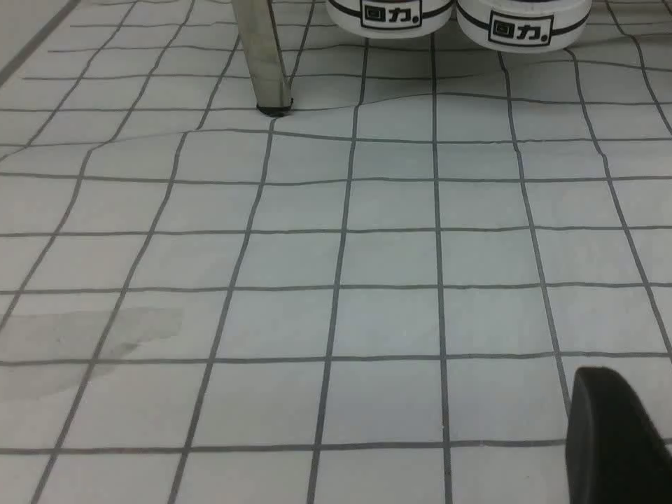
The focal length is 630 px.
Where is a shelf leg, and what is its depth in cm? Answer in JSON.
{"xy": [262, 55], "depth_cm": 37.1}
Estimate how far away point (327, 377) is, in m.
0.26
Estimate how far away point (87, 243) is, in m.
0.31
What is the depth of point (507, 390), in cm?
25.3
